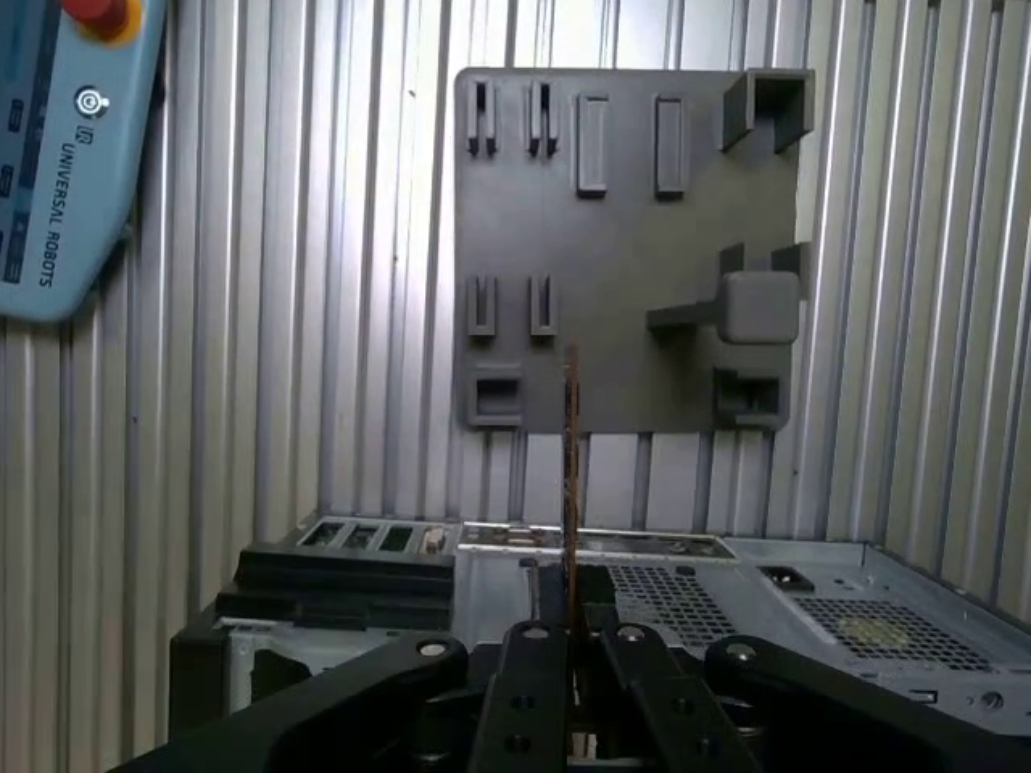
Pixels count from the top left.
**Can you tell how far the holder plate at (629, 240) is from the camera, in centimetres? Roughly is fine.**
Roughly 38 cm.

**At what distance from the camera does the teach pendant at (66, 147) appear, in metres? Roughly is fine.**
Around 0.34 m.

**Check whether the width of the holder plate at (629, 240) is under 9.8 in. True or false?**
true

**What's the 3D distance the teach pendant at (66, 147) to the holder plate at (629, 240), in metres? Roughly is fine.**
It's about 0.32 m.

